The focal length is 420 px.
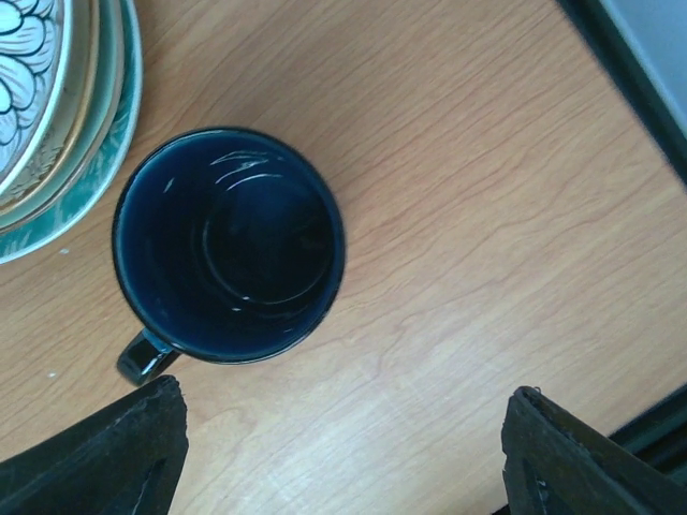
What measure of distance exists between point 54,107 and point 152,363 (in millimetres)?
110

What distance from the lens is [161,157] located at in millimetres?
154

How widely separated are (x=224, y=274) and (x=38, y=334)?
120 millimetres

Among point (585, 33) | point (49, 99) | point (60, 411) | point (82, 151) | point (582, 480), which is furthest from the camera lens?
point (60, 411)

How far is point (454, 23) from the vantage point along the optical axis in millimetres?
228

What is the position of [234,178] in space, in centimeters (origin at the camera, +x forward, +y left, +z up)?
(22.7, 5.9, 4.2)

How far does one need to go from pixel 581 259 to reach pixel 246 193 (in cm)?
19.2

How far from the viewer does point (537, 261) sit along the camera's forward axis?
0.779 feet

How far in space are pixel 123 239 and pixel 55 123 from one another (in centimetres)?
6.8

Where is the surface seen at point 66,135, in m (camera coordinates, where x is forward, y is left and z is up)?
(0.188, 0.125, 0.054)

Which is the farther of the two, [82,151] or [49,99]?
[82,151]

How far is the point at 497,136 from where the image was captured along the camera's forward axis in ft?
0.763

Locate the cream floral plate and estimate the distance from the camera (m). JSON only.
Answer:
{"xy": [22, 75], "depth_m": 0.191}

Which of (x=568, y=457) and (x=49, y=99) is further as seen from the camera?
(x=49, y=99)

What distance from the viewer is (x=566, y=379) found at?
0.242 m

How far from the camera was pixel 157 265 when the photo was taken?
7.07 inches

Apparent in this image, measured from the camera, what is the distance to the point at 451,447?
0.811 ft

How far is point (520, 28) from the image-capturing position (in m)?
0.228
